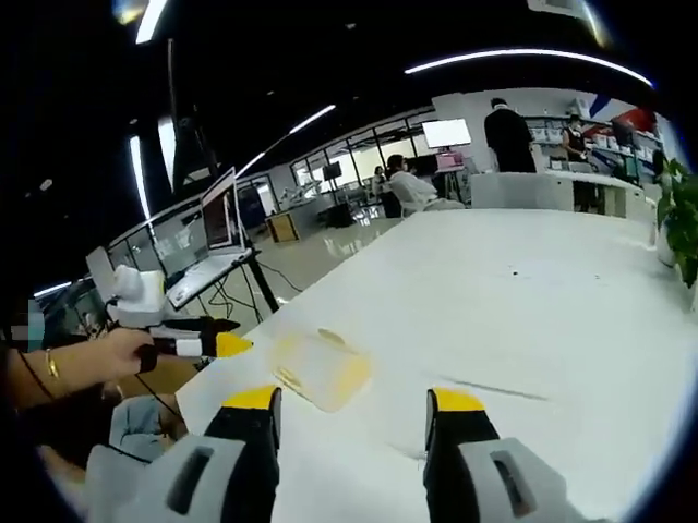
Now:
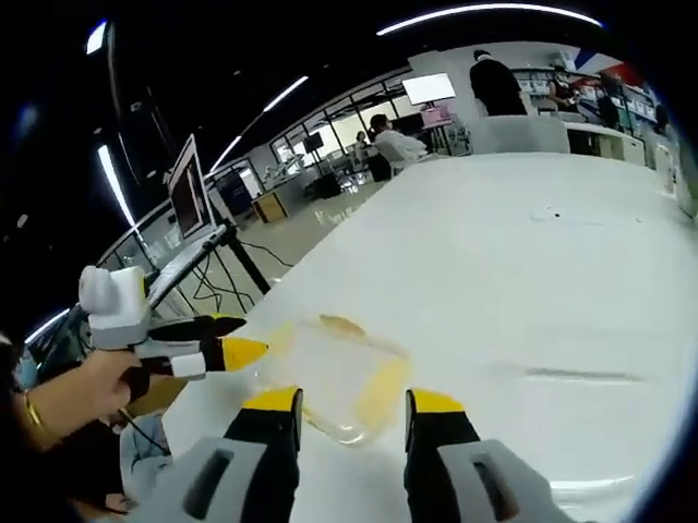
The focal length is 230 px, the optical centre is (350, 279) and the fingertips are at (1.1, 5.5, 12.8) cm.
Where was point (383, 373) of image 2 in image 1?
[353, 367]
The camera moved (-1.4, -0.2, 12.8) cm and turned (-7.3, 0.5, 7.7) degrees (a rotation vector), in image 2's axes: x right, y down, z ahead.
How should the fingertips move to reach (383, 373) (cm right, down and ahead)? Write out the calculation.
Match in image 1: (353, 367)
Lens distortion: small
Without the rotation = (353, 367) rotated by (7.3, -0.5, -7.7) degrees = (360, 334)
Shift in y = 334 − 373 = -39 px
Pixels from centre = 334 − 279 = 55 px
Depth = (focal length × move down − pixels from centre × move ahead) / shift = (230 × (-0.2) − 55 × 12.8) / (-39) = (-46 − 704) / (-39) = -750 / (-39) = 19.2 cm
Right of the camera ≈ 2.9 cm
Down from the camera ≈ 8.4 cm
Offset = (right, down, depth) − fingertips = (2.9, 8.4, 19.2) − (1.1, 5.5, 12.8) = (1.8, 2.9, 6.4) cm
Between the fingers? no
